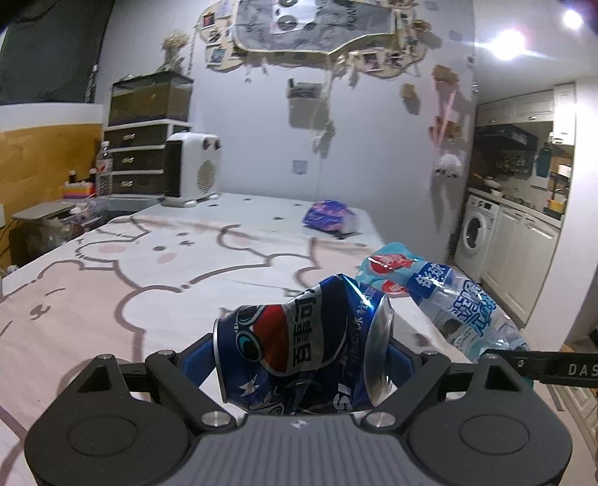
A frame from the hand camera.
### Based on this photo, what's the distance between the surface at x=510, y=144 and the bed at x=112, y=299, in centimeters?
338.5 centimeters

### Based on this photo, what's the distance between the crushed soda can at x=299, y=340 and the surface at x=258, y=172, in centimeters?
104.8 centimeters

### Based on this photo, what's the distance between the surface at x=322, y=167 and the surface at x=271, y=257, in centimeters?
66.9 centimeters

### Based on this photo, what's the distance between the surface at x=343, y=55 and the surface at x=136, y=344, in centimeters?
112.2 centimeters

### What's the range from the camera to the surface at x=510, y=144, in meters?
2.090 meters

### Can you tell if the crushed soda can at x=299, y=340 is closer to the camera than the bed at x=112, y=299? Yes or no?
yes

